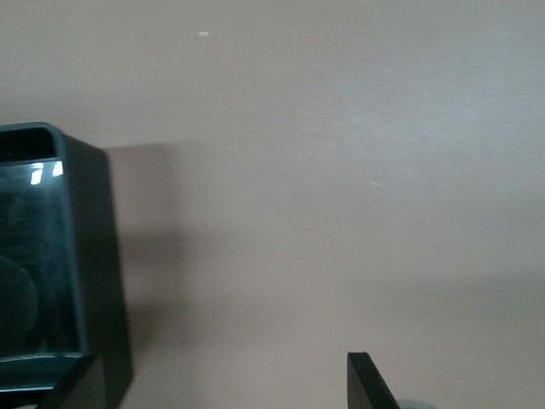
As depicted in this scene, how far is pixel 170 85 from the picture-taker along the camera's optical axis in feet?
1.163

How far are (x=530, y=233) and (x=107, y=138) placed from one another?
1.219ft

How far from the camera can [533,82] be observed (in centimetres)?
35.0

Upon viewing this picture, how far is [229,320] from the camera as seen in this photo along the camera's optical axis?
36.5 centimetres

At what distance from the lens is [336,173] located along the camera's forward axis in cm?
35.7

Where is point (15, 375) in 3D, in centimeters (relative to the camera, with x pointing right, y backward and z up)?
(-22.5, -34.7, -14.9)

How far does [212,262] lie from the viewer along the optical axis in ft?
1.188

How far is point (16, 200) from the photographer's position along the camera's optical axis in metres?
0.345

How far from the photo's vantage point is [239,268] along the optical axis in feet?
1.188

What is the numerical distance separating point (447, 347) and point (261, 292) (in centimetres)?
16.7

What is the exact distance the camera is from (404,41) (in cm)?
35.0

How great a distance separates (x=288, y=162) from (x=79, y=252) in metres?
0.180

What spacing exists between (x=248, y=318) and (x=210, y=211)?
100 millimetres

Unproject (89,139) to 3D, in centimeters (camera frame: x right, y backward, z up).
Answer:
(-16.1, -35.7, 5.7)
